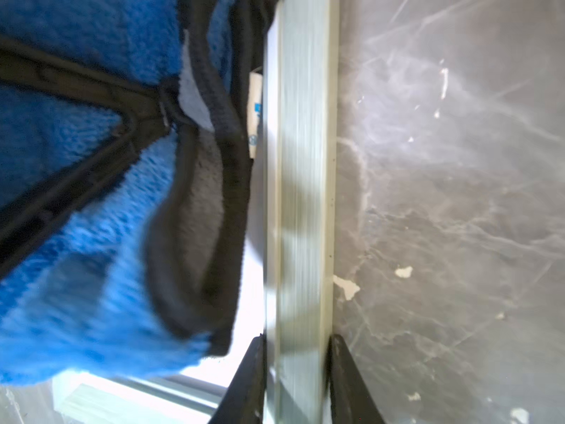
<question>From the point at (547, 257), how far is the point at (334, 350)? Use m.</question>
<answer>approximately 0.073 metres</answer>
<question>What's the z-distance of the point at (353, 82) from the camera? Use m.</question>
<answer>approximately 0.089 metres</answer>
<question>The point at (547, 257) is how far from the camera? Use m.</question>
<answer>approximately 0.073 metres</answer>
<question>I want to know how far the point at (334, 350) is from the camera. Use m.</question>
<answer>approximately 0.083 metres</answer>
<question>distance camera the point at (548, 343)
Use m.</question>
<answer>approximately 0.075 metres</answer>
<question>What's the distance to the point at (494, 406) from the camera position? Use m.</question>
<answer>approximately 0.080 metres</answer>
